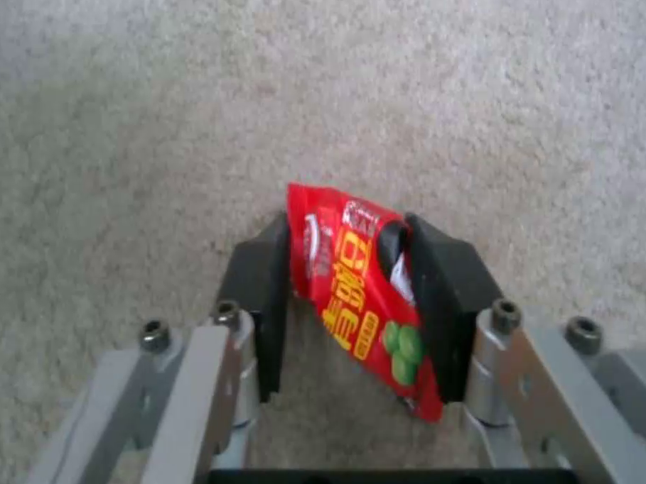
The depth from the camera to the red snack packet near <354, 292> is 0.118 m.
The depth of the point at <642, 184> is 0.132 m.
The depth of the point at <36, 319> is 0.125 m.
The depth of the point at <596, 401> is 0.061 m.
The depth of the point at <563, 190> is 0.130 m.
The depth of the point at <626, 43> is 0.138 m.
